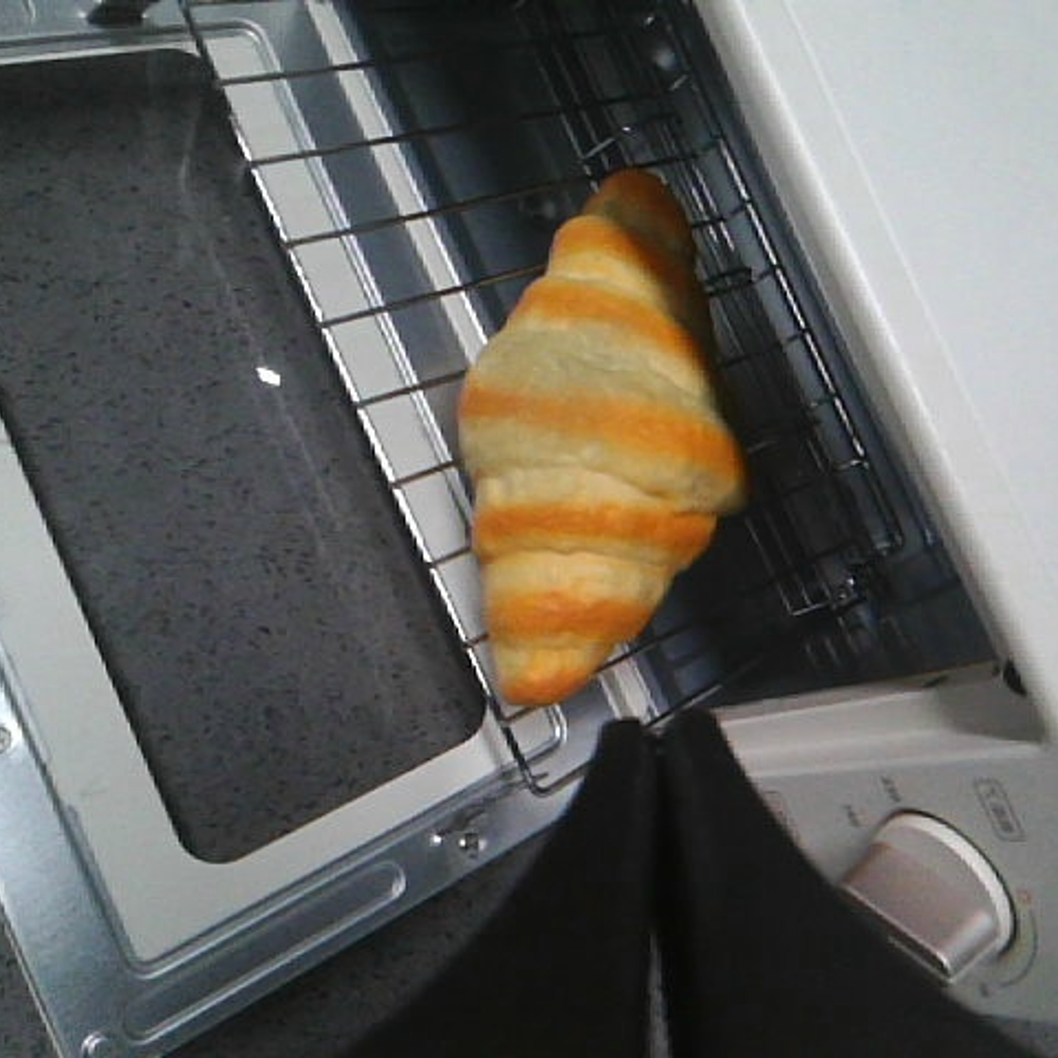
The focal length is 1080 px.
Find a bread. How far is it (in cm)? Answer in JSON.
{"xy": [600, 452], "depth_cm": 26.7}
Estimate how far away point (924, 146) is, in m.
0.236
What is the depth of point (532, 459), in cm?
26.7
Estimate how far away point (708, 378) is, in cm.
29.0
